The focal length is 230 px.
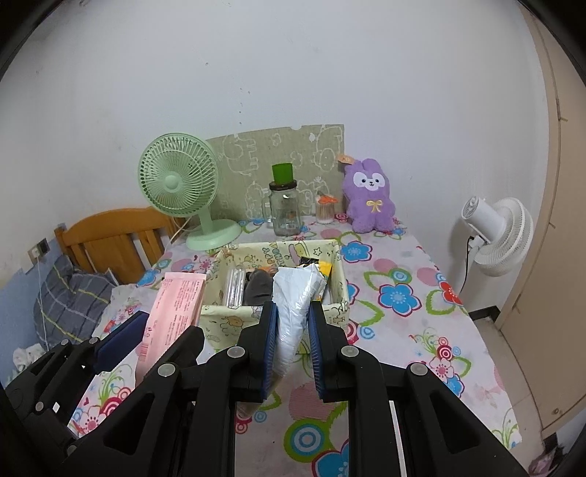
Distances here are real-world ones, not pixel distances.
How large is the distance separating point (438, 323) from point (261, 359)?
0.343 meters

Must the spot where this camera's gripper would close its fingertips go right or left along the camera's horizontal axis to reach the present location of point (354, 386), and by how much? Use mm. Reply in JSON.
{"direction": "right", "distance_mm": 20}

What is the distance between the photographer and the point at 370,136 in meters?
0.583

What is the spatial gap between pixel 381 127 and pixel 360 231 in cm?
33.1

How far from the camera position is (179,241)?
2.144 ft

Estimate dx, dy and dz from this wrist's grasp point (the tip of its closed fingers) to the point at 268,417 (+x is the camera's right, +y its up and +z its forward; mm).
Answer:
(-28, -160, 85)

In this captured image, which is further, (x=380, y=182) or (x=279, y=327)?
(x=380, y=182)

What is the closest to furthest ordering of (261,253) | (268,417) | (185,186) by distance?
(268,417)
(261,253)
(185,186)

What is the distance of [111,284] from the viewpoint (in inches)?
30.53

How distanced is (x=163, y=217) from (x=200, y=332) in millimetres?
715

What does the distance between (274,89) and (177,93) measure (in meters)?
0.313

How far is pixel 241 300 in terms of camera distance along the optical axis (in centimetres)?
31.7

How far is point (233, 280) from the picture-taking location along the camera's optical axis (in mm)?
335

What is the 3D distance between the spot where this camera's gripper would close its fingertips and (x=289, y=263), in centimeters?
25.2

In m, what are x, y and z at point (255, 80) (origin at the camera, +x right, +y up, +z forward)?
(-0.102, 0.489, 0.508)

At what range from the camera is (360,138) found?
1.931ft

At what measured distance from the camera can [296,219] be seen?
0.581m

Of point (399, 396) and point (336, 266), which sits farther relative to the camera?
point (336, 266)

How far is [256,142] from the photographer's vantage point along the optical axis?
61.0 centimetres

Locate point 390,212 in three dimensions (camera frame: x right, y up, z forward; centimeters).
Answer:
(26.8, 10.5, 56.1)

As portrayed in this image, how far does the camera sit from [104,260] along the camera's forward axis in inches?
32.19

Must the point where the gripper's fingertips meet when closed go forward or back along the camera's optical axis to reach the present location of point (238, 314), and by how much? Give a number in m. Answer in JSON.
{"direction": "forward", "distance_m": 0.117}

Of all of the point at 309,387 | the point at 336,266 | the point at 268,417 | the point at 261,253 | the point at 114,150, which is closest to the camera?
the point at 268,417

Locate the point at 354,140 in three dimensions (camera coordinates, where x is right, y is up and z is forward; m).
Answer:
(0.188, 0.328, 0.594)

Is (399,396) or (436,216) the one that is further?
(436,216)

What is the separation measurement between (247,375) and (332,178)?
662mm

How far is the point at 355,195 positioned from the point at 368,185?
0.153ft
